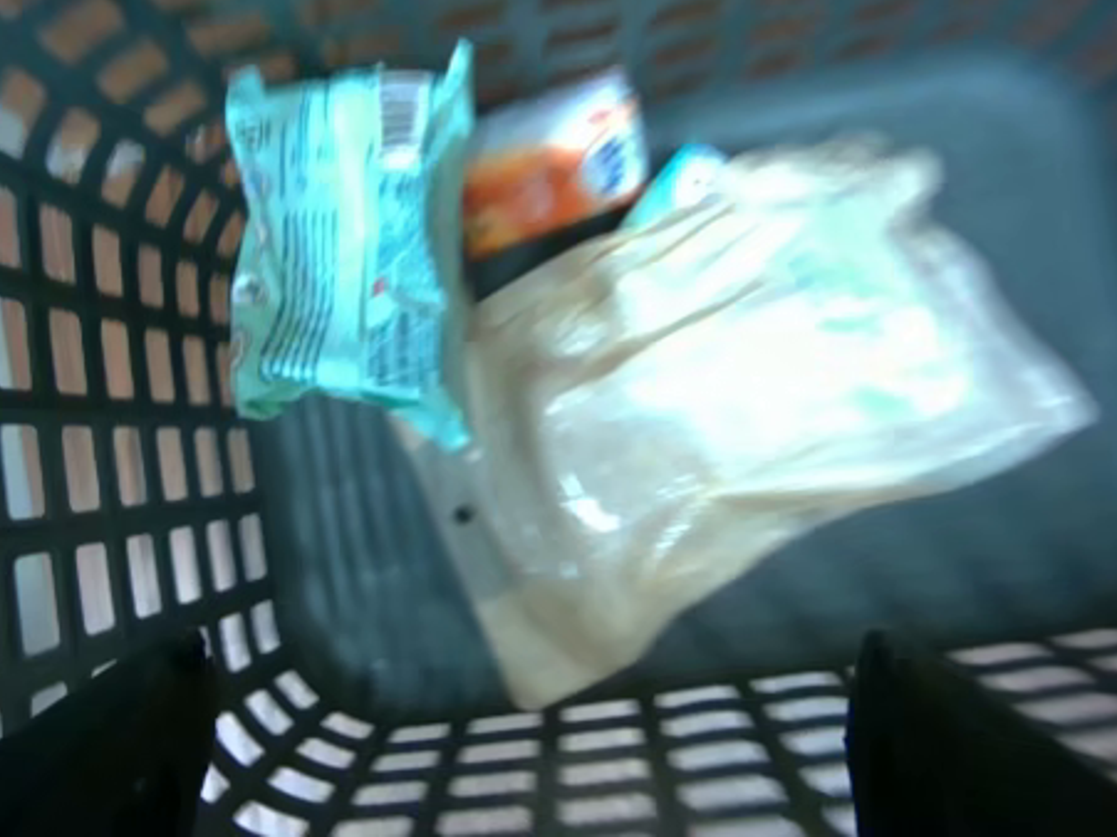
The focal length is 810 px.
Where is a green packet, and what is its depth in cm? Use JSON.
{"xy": [345, 293], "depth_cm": 22.9}
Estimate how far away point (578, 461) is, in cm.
30.8
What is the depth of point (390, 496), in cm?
34.4
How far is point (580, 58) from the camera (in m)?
0.283
